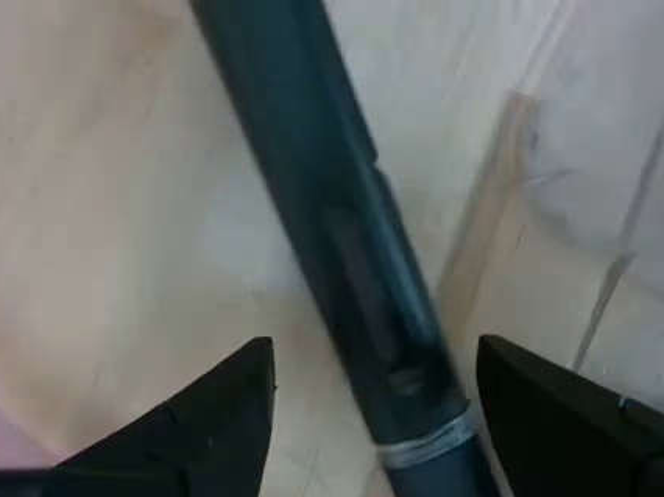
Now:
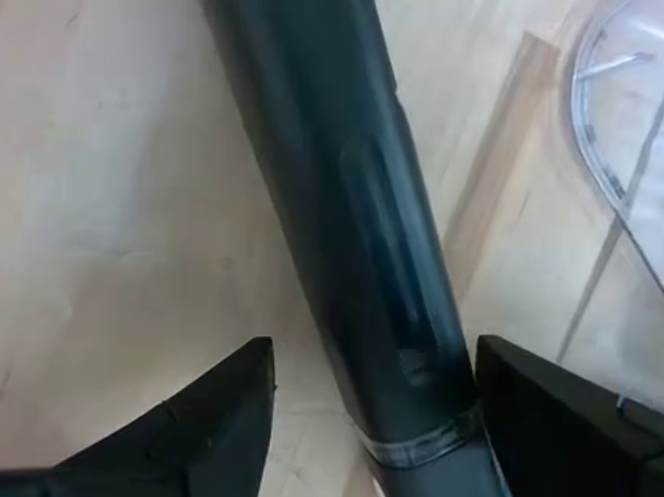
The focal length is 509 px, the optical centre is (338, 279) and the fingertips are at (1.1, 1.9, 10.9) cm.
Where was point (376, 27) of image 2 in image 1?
[352, 103]
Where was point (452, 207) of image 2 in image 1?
[452, 240]
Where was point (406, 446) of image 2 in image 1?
[402, 449]
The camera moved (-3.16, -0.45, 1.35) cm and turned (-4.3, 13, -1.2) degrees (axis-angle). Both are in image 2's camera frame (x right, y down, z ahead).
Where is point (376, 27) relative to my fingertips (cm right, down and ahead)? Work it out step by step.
Same point in image 1: (352, 103)
Lens distortion: small
Corrected for the turn = (352, 103) rotated by (4.3, -13, 1.2) degrees = (238, 54)
Disparity in x = 238 − 376 = -138 px
Pixels from centre = 238 − 338 = -100 px
Depth = (focal length × move right − pixels from centre × move ahead) / disparity = (509 × (-3.16) − (-100) × 1.35) / (-138) = (-1608.44 − (-135)) / (-138) = -1473.44 / (-138) = 10.7 cm
Right of the camera = (x − centre x) × depth / focal length = (376 − 338) × 10.7 / 509 = 0.8 cm
Down from the camera = (y − centre y) × depth / focal length = (27 − 279) × 10.7 / 509 = -5.3 cm
Offset = (right, down, depth) − fingertips = (0.8, -5.3, 10.7) − (1.1, 1.9, 10.9) = (-0.3, -7.2, -0.2) cm
Between the fingers? no
